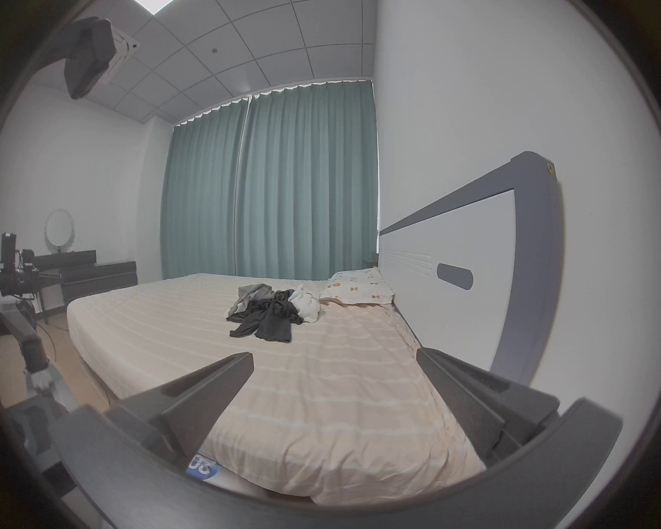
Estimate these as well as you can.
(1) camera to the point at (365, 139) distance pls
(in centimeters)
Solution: 175.5 centimeters
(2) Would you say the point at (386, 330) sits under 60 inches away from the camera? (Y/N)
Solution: Y
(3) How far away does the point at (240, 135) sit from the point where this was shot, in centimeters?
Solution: 191.1 centimeters
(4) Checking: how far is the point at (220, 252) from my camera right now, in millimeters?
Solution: 2132 millimeters
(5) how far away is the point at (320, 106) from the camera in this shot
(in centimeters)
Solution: 176.1 centimeters
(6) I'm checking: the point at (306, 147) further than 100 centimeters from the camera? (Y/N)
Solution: Y
